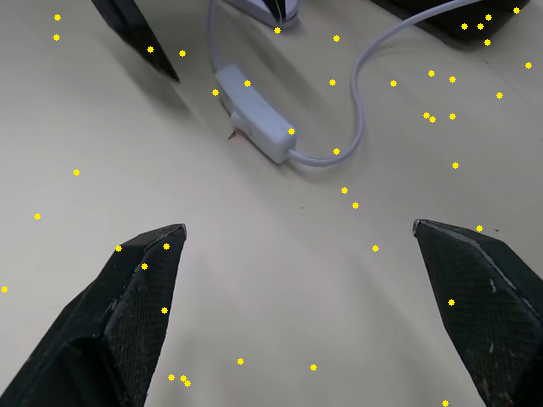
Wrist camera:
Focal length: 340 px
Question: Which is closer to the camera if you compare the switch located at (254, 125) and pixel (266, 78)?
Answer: The switch located at (254, 125) is closest.

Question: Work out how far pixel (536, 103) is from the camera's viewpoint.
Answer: The depth is 268 millimeters.

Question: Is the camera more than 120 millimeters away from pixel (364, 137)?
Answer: Yes.

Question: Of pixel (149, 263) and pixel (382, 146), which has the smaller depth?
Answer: Pixel (149, 263) is nearer the lens.

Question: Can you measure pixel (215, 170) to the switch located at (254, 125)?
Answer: Looks like 33 millimeters.

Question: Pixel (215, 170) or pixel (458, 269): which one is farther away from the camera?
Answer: Pixel (215, 170) is farther.

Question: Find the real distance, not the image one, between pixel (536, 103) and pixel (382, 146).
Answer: It's about 159 millimeters.

